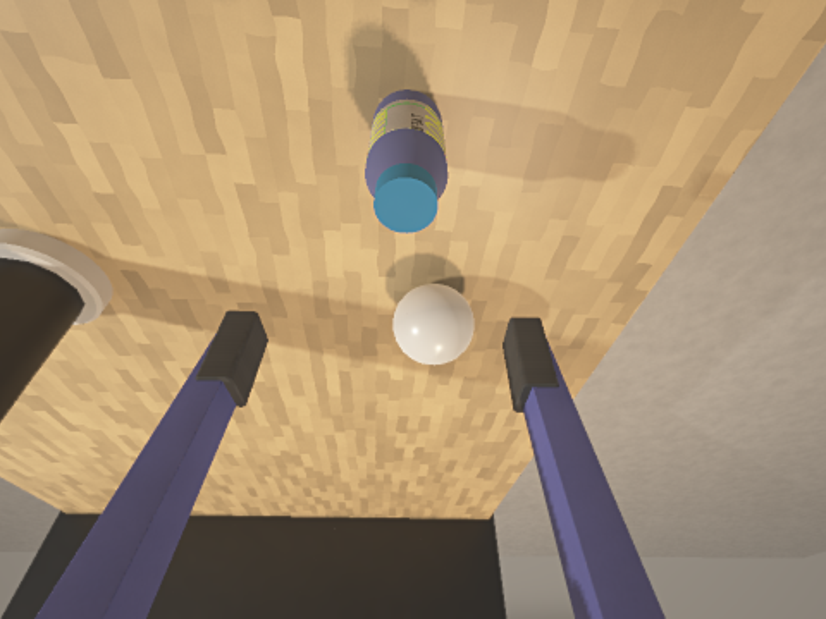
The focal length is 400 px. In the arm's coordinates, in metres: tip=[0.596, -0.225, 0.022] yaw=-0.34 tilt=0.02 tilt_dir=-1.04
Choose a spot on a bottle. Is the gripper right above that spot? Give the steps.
Bottle: at (406, 160)
Spot straight below the gripper: (393, 205)
Offset right in the image ≈ 0.006 m
Offset up in the image ≈ 0.014 m
Image right, in the arm's axes = (cos(yaw), sin(yaw)) = (cos(-0.34), sin(-0.34)) = (0.943, -0.333)
Image up, in the arm's axes = (-sin(yaw), cos(yaw)) = (0.333, 0.943)
Move = offset right * image right + offset up * image up = 0.006 * (0.943, -0.333) + 0.014 * (0.333, 0.943) = (0.010, 0.011) m
Goal = tip + move = (0.596, -0.225) + (0.010, 0.011) = (0.606, -0.214) m
Distance to move = sqrt(0.010^2 + 0.011^2) = 0.015 m
Lined up (within 0.02 m)? 0.015 < 0.02, so yes
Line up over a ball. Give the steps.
Ball: at (434, 324)
Spot straight below the gripper: (393, 205)
Offset right in the image ≈ 0.026 m
Offset up in the image ≈ -0.122 m
Image right, in the arm's axes = (cos(yaw), sin(yaw)) = (cos(-0.34), sin(-0.34)) = (0.943, -0.333)
Image up, in the arm's axes = (-sin(yaw), cos(yaw)) = (0.333, 0.943)
Move = offset right * image right + offset up * image up = 0.026 * (0.943, -0.333) + (-0.122) * (0.333, 0.943) = (-0.016, -0.124) m
Goal = tip + move = (0.596, -0.225) + (-0.016, -0.124) = (0.580, -0.349) m
Distance to move = sqrt((-0.016)^2 + (-0.124)^2) = 0.125 m
Lined up before the move (within 0.02 m)? 0.125 >= 0.02, so no
